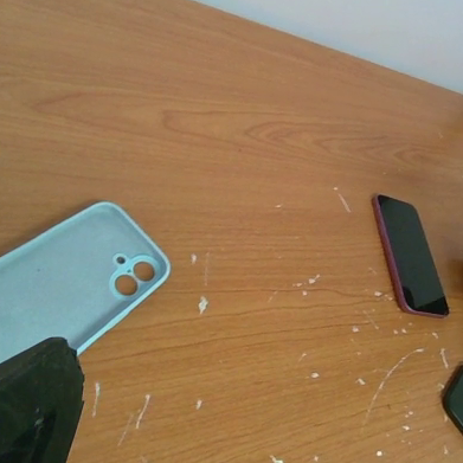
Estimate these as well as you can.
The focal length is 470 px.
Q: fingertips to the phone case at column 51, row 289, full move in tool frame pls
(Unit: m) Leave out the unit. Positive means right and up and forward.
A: [-0.16, -0.11, 0.17]
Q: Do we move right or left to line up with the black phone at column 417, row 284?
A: right
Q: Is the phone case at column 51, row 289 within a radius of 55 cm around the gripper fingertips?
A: yes
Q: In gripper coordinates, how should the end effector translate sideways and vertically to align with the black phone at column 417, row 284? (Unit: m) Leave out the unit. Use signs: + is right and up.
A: [0.13, -0.22]
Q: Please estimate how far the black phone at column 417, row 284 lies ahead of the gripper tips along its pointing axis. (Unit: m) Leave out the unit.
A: 0.34
